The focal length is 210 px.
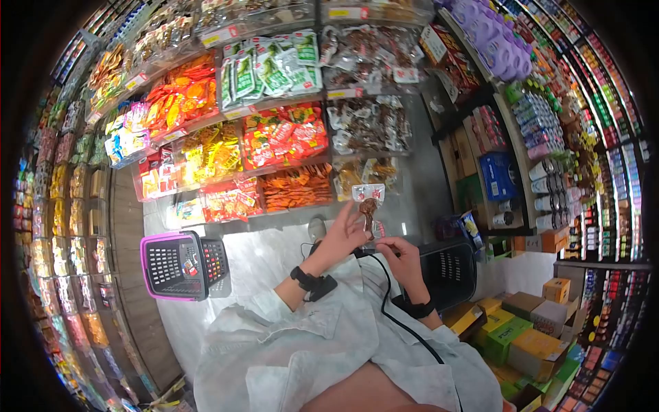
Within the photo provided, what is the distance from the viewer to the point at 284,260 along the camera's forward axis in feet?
4.75

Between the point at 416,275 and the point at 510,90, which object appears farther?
the point at 510,90

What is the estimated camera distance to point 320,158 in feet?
2.35

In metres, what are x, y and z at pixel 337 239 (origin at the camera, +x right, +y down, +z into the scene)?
(0.001, 0.060, 0.444)

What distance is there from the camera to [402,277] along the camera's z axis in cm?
42.7

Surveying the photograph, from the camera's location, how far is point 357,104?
2.019 feet

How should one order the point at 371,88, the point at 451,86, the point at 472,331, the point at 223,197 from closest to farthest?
the point at 371,88 < the point at 223,197 < the point at 451,86 < the point at 472,331

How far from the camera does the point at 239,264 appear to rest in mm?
1423

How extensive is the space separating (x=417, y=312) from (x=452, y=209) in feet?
4.33

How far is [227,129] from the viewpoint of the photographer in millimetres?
677

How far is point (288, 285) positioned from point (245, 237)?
1196 mm

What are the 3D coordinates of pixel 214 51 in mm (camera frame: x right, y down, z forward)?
(-364, -478, 414)

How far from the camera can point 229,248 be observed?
56.46 inches

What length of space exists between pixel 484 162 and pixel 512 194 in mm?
260

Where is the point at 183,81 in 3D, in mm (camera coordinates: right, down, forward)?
(-462, -389, 418)

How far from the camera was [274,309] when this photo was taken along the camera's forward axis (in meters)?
0.38

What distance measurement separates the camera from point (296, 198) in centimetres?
86.9

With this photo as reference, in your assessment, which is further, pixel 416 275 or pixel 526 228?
pixel 526 228

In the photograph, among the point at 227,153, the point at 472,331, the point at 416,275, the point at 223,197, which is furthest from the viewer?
the point at 472,331

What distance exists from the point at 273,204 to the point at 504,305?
75.08 inches

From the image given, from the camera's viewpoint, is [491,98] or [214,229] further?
[214,229]

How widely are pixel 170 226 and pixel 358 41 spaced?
1103 millimetres

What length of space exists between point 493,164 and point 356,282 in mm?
1054
